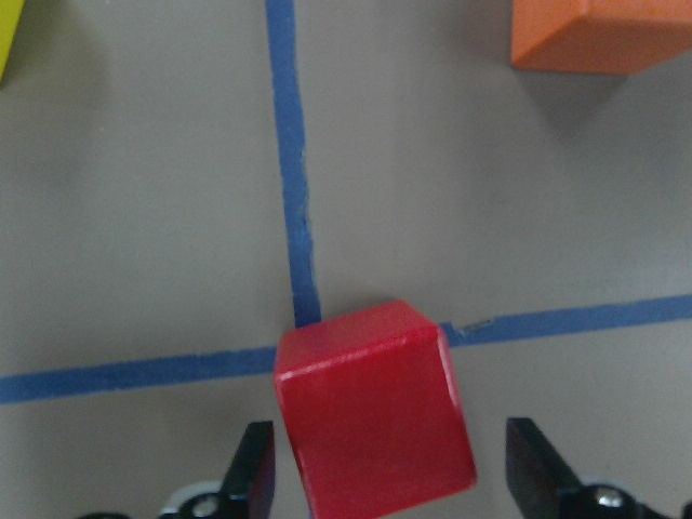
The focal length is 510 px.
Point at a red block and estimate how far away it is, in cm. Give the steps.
Position in the image: (369, 394)
Opposite edges: (288, 436), (456, 389)
Size in pixels = √((456 − 288)² + (436 − 389)²) = 174 px
Actual size ≈ 5.2 cm
Depth = focal length × actual size / size in pixels = 510 × 5.2 / 174 = 15.2 cm
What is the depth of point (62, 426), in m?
0.194
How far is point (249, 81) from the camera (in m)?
0.183
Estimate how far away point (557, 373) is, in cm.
21.1
